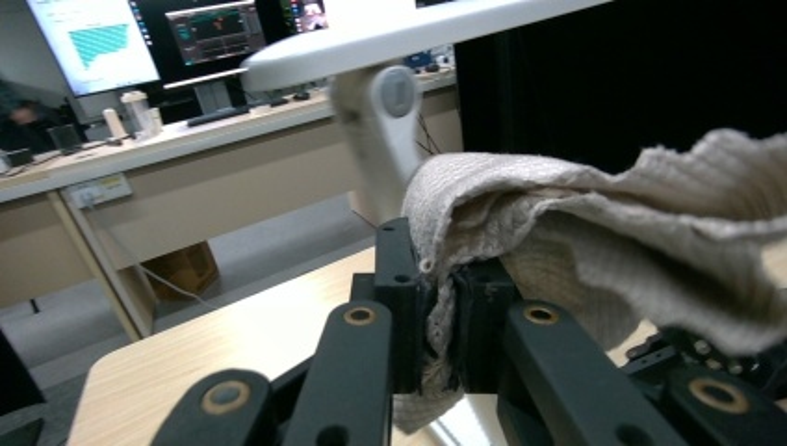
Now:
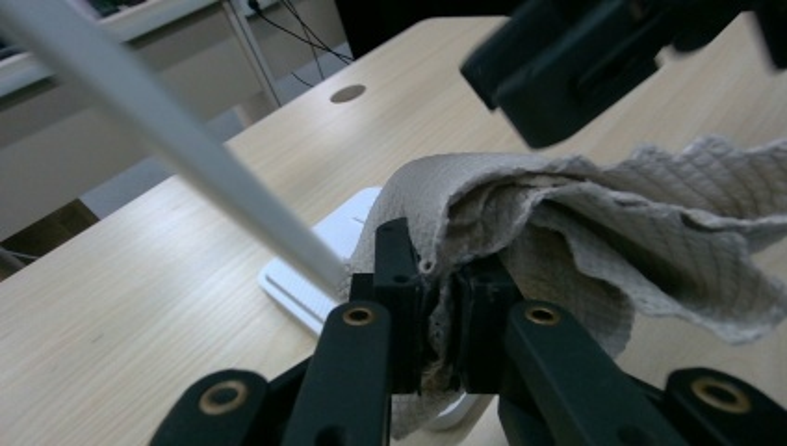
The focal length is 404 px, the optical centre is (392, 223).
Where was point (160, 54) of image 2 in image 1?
[307, 140]
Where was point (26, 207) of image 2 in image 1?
[171, 238]
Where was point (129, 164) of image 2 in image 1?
[255, 221]
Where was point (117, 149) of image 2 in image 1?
[251, 207]
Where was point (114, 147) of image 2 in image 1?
[249, 205]
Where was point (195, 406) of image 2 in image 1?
on the gripper
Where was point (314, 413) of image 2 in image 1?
on the gripper
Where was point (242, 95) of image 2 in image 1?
[360, 183]
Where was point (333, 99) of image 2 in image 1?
hidden
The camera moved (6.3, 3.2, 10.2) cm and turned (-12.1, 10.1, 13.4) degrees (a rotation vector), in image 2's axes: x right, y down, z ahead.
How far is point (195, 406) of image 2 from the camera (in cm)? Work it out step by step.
In image 1: it moves with the camera, so can't triangulate
Depth by eye ≈ 5.3 cm
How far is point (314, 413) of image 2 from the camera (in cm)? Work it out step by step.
In image 1: it moves with the camera, so can't triangulate
Depth by eye ≈ 4.9 cm
